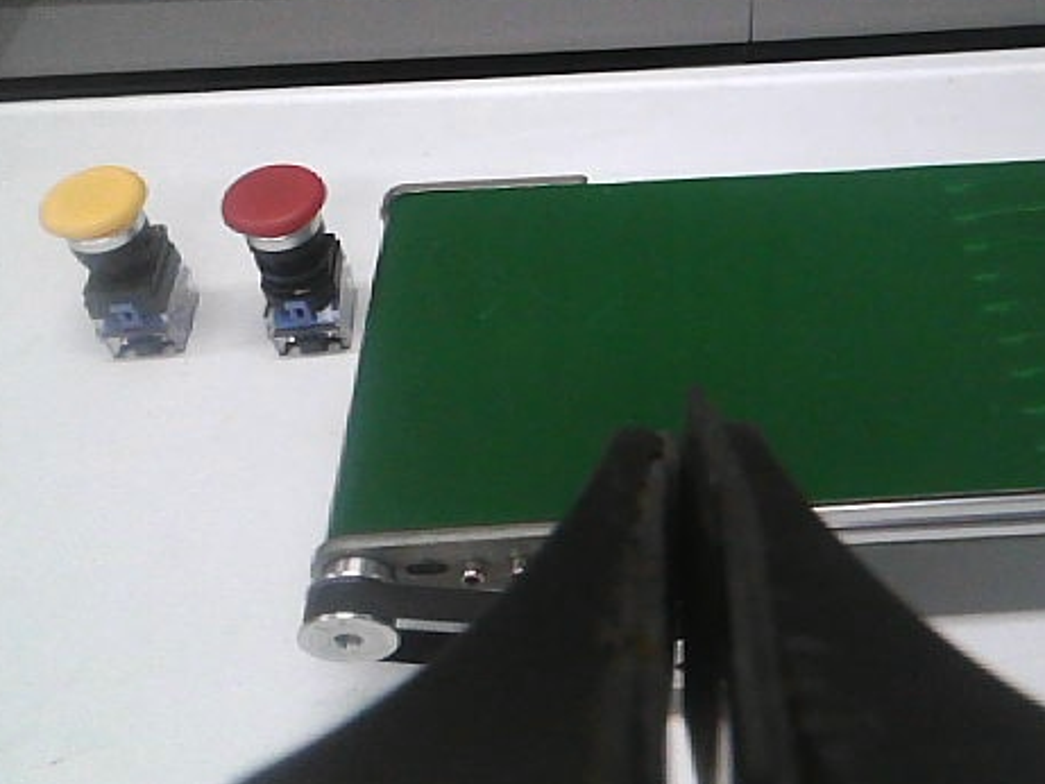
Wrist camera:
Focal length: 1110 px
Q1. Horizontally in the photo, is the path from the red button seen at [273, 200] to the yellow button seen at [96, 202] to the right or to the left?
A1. Left

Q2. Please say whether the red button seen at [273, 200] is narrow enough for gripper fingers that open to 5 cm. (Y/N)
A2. Y

